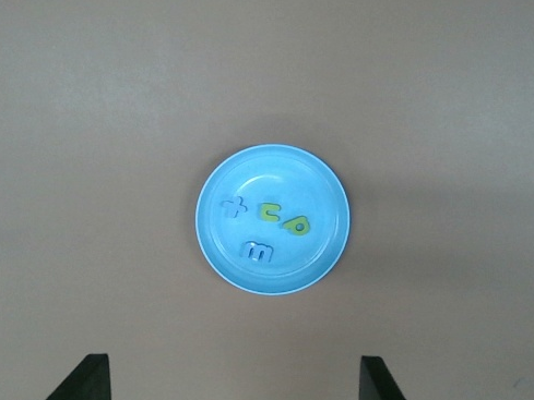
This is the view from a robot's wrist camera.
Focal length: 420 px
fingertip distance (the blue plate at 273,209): 0.408 metres
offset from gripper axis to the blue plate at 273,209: 0.026 metres to the right, 0.041 metres up
